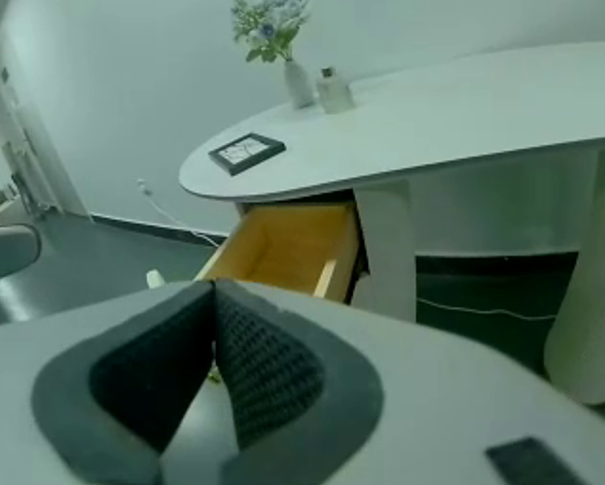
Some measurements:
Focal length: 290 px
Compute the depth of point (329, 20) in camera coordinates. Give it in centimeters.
roughly 68.6 cm
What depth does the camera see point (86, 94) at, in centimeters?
roughly 124.9 cm
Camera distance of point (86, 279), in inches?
roughly 63.0 in
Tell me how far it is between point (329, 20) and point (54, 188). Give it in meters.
roughly 3.291 m
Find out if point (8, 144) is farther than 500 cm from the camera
nope
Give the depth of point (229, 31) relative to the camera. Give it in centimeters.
roughly 78.0 cm
